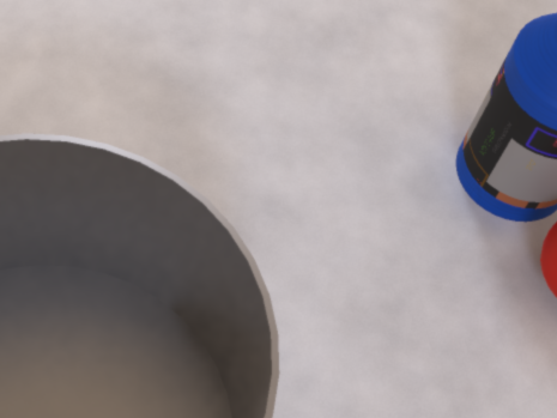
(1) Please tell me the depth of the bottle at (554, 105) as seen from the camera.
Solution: About 51.3 centimeters
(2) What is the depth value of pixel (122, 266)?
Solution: About 52.6 centimeters
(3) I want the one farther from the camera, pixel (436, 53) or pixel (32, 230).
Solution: Pixel (436, 53)
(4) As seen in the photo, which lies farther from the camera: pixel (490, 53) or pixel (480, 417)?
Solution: Pixel (490, 53)
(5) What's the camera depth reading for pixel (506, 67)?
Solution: About 53.8 centimeters
